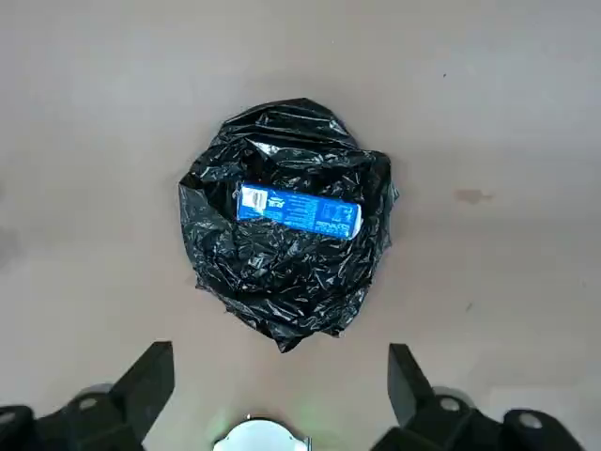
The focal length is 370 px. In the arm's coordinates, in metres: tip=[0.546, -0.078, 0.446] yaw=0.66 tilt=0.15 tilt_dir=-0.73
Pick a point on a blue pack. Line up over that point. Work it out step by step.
Blue pack: at (298, 209)
Going straight down, the gripper lands at: (293, 194)
Gap right in the image ≈ 0.006 m
Gap up in the image ≈ -0.023 m
Image right, in the arm's axes = (cos(yaw), sin(yaw)) = (cos(0.66), sin(0.66)) = (0.790, 0.613)
Image up, in the arm's axes = (-sin(yaw), cos(yaw)) = (-0.613, 0.790)
Move = gap right * image right + gap up * image up = 0.006 * (0.790, 0.613) + (-0.023) * (-0.613, 0.790) = (0.019, -0.014) m
Target = tip + move = (0.546, -0.078) + (0.019, -0.014) = (0.565, -0.092) m
Length of the move = sqrt(0.019^2 + (-0.014)^2) = 0.024 m
Lined up before the move (within 0.02 m)? 0.024 >= 0.02, so no
